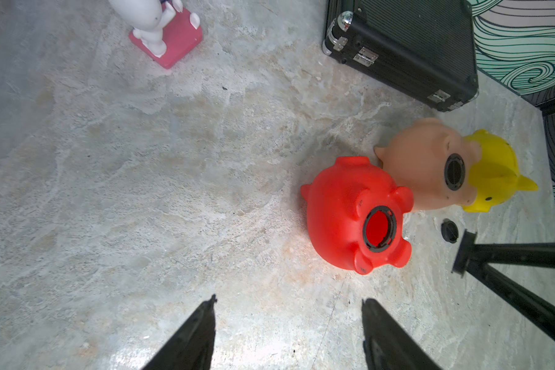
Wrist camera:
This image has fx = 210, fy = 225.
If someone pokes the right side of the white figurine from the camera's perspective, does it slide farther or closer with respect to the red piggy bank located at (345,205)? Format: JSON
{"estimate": "farther"}
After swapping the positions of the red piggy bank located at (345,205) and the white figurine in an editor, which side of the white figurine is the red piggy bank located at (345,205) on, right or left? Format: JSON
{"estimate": "left"}
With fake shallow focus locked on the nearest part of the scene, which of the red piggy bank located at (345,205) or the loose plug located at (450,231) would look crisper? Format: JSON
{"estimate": "the red piggy bank"}
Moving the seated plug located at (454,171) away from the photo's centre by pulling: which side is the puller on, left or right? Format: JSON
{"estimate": "right"}
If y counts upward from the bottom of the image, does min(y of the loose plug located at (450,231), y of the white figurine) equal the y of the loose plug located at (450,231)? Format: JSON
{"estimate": "yes"}
